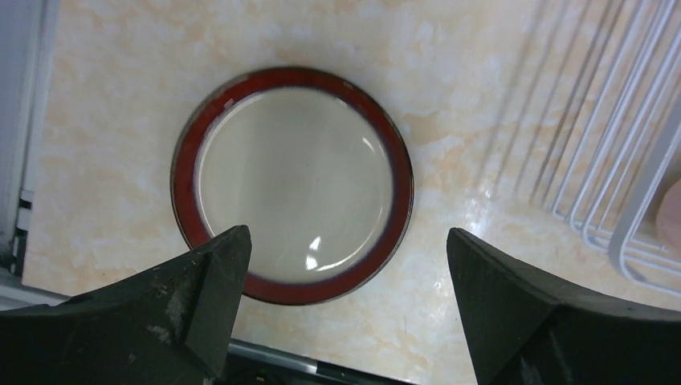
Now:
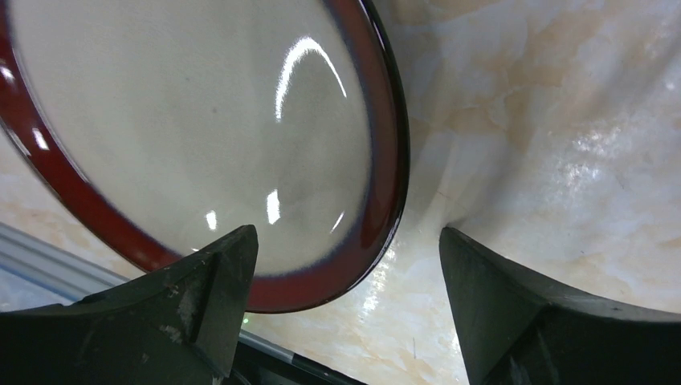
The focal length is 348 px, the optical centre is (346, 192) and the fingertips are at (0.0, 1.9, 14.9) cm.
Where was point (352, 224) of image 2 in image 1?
[372, 246]
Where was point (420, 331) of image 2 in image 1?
[409, 309]
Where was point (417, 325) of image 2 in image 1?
[407, 304]
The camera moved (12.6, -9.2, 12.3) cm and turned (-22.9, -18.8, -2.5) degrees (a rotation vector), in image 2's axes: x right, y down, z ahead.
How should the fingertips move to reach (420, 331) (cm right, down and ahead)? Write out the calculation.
Same point in image 1: (409, 309)
Lens distortion: small
Without the rotation = (409, 309) rotated by (22.9, 18.8, 2.5) degrees = (531, 175)
Disparity in y = 175 - 331 = -156 px
Pixels from centre = 175 - 192 = -17 px
Depth = (focal length × move down - pixels from centre × move ahead) / disparity = (348 × (-9.2) - (-17) × 12.3) / (-156) = (-3201.6 - (-209.1)) / (-156) = -2992.5 / (-156) = 19.2 cm
Right of the camera = (x - centre x) × depth / focal length = (420 - 346) × 19.2 / 348 = 4.1 cm
Down from the camera = (y - centre y) × depth / focal length = (331 - 192) × 19.2 / 348 = 7.7 cm
Offset = (right, down, depth) - fingertips = (4.1, 7.7, 19.2) - (0.0, 1.9, 14.9) = (4.1, 5.8, 4.3) cm
Would the fingertips close on that exact spot? no
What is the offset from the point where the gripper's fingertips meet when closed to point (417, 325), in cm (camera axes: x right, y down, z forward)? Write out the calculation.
Same point in image 1: (407, 304)
Lens distortion: small
Without the rotation = (407, 304) rotated by (22.9, 18.8, 2.5) degrees = (529, 170)
Disparity in y = 170 - 325 = -155 px
Pixels from centre = 170 - 192 = -22 px
Depth = (focal length × move down - pixels from centre × move ahead) / disparity = (348 × (-9.2) - (-22) × 12.3) / (-155) = (-3201.6 - (-270.6)) / (-155) = -2931 / (-155) = 18.9 cm
Right of the camera = (x - centre x) × depth / focal length = (417 - 346) × 18.9 / 348 = 3.9 cm
Down from the camera = (y - centre y) × depth / focal length = (325 - 192) × 18.9 / 348 = 7.2 cm
Offset = (right, down, depth) - fingertips = (3.9, 7.2, 18.9) - (0.0, 1.9, 14.9) = (3.9, 5.3, 4.0) cm
Would the fingertips close on that exact spot? no
